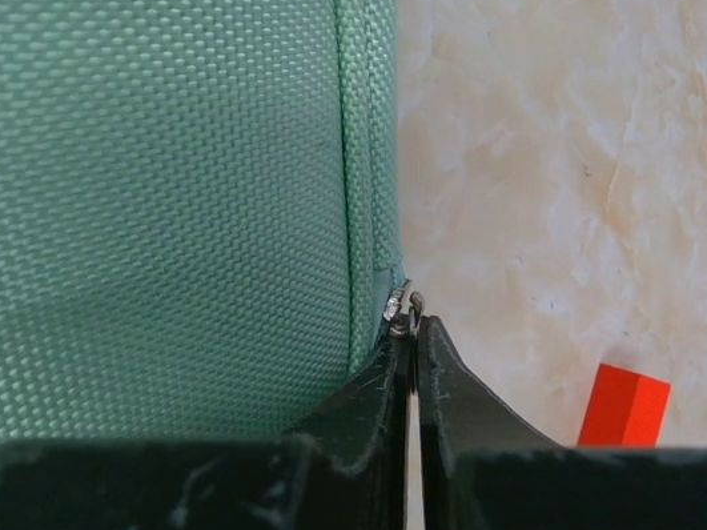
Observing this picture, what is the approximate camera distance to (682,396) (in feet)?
0.994

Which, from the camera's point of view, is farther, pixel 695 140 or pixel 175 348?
pixel 695 140

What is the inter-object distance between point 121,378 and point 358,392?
46 mm

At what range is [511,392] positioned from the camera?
252 mm

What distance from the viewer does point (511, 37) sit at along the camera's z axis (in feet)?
0.771

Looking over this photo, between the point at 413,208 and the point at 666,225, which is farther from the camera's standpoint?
the point at 666,225

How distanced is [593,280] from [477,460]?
0.255 m

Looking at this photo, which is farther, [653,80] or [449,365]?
[653,80]

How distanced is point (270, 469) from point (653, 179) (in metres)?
0.296

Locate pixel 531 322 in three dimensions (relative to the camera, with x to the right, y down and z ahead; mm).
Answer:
(81, 26, 253)

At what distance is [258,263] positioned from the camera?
0.385ft

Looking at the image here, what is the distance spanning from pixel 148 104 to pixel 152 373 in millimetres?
49

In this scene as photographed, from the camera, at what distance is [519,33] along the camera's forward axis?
9.31 inches

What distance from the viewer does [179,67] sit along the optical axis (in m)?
0.108

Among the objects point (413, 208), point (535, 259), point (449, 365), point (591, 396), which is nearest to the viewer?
point (449, 365)

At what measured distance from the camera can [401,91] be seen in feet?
0.712

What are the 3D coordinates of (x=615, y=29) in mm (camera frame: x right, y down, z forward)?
(126, -113, 259)

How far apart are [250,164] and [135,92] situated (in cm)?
2.3

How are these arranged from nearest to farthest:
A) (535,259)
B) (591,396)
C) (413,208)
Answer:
(413,208), (535,259), (591,396)

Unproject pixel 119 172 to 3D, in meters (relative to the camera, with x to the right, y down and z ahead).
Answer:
(-0.040, -0.016, 0.106)

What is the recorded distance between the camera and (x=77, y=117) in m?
0.103

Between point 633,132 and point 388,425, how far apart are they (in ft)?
0.810

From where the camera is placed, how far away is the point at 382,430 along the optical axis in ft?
0.266
